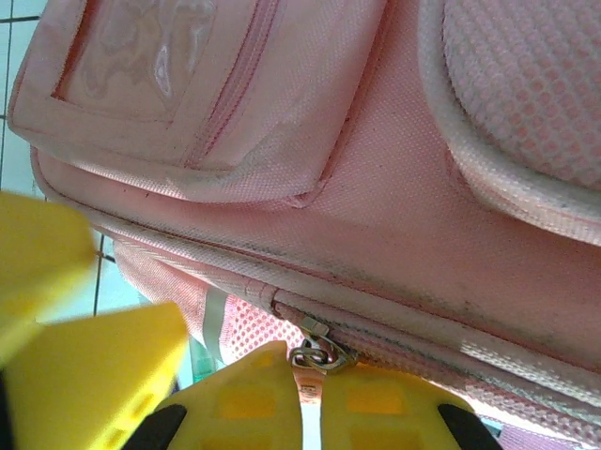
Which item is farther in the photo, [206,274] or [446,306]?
[206,274]

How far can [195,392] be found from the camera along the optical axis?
0.223ft

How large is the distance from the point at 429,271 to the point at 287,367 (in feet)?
0.119

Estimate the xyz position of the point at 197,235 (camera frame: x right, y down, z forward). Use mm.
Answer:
(-28, 2, 100)

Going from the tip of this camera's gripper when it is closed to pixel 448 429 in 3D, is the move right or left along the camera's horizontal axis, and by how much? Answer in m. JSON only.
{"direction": "right", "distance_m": 0.020}

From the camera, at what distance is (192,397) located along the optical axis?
0.216 feet

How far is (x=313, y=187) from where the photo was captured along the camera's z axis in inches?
3.57

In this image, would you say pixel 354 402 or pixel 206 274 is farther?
pixel 206 274

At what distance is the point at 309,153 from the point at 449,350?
0.174 feet

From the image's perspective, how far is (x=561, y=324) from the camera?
69mm

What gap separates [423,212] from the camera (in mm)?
82

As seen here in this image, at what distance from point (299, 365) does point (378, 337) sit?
0.018m

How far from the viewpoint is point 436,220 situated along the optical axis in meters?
0.081

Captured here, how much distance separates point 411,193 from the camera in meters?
0.083

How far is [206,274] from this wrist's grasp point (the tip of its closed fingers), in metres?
0.035

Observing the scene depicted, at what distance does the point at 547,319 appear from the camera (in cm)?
7.0

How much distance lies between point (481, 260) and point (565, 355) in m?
0.022

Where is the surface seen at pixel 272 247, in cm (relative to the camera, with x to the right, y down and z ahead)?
(-0.7, 0.5, 9.1)

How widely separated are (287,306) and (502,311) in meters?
0.045

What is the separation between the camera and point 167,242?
0.103 meters

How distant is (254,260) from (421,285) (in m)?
0.039

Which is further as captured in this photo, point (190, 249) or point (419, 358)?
point (190, 249)

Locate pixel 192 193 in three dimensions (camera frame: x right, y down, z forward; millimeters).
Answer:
(-28, -9, 96)

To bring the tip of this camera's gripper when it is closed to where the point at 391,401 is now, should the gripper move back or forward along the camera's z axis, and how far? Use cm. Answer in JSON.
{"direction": "back", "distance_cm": 2.6}

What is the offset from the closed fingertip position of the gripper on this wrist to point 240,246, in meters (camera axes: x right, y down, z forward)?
(-0.017, -0.030, 0.001)
